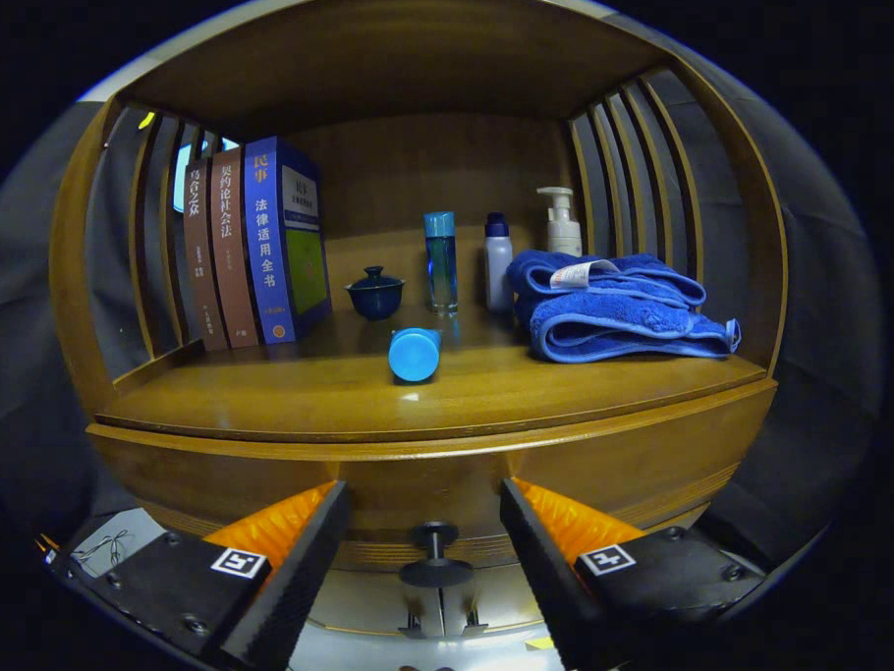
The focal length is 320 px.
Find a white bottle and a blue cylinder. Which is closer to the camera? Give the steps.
White bottle: pixel (498, 261), depth ≈ 35.8 cm
Blue cylinder: pixel (415, 353), depth ≈ 19.3 cm
Depths: 19.3 < 35.8
Answer: blue cylinder
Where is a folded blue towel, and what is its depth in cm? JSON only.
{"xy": [615, 306], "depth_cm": 18.7}
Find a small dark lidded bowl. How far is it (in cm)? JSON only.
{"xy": [375, 292], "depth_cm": 35.5}
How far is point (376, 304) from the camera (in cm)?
36.7
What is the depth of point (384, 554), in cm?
14.4
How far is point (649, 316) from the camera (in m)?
0.178
